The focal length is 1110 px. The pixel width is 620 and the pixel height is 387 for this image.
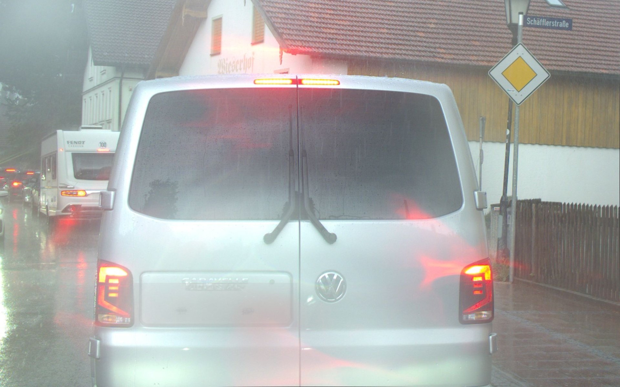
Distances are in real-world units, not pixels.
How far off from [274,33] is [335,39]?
3.49 metres

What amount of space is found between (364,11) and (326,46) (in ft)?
10.0

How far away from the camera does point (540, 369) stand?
8.13 m

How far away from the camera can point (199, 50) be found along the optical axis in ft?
134

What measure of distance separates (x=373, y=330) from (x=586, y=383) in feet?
11.1

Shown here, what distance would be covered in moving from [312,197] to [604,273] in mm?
8057

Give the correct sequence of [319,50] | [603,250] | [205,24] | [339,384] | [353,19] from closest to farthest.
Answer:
[339,384]
[603,250]
[319,50]
[353,19]
[205,24]

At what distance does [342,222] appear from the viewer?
4730mm

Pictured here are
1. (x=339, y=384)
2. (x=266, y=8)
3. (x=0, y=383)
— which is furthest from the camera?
(x=266, y=8)

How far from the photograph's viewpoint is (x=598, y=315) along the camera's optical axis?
11320mm

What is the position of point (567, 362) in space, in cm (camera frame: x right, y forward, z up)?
(196, 836, -130)

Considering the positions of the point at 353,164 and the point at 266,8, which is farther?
the point at 266,8

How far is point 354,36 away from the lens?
31.5 meters

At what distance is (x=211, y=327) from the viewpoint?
4664 mm

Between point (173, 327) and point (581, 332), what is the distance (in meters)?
6.09

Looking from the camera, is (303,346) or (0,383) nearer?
(303,346)

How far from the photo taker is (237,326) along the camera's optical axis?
15.3 feet

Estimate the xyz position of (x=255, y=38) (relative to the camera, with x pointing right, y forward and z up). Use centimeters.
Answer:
(-170, 3568, 486)

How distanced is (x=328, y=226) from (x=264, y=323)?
0.49 metres

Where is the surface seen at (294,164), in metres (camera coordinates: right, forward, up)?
(-0.06, 4.74, 0.11)

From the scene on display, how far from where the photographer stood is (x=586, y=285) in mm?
12589

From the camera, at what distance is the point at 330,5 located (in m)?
33.0
